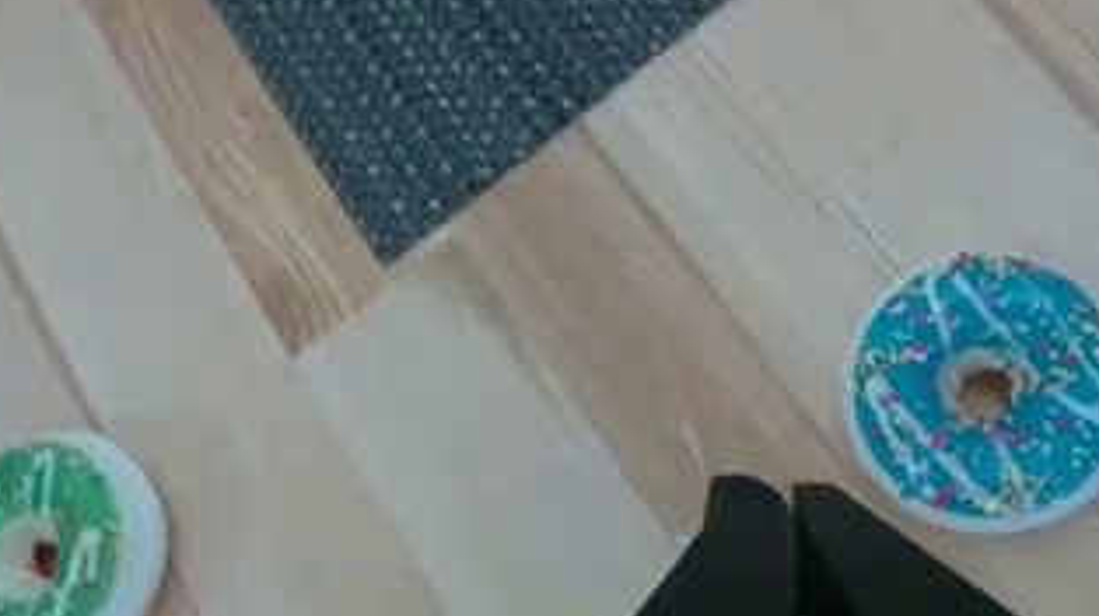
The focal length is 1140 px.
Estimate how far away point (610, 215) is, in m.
0.232
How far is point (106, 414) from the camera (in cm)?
24.4
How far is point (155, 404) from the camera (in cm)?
24.2
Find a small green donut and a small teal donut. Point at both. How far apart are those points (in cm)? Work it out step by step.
Small green donut: at (50, 533), depth ≈ 22.5 cm
Small teal donut: at (992, 379), depth ≈ 20.0 cm
Gap in the image plane ≈ 18.3 cm
Depth gap = 22.5 − 20.0 = 2.5 cm
Straight-line distance = √(gap in the image plane² + depth gap²) = √(18.3² + 2.5²) = 18.5 cm
